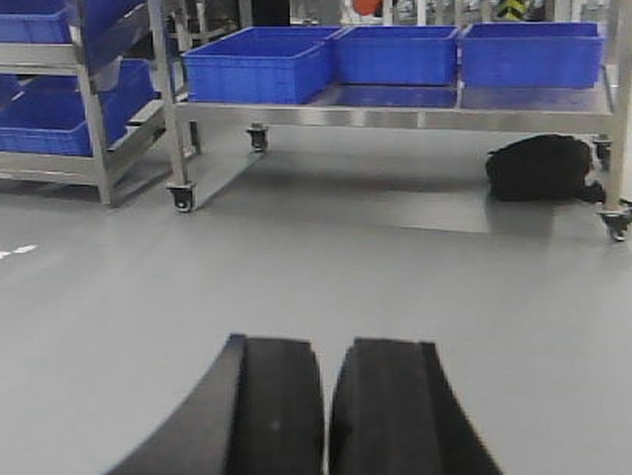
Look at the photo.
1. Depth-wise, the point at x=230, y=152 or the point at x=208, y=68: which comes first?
the point at x=208, y=68
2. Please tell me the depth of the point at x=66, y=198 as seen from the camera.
2.83m
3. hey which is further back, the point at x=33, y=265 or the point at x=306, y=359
the point at x=33, y=265
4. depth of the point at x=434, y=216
2.53m
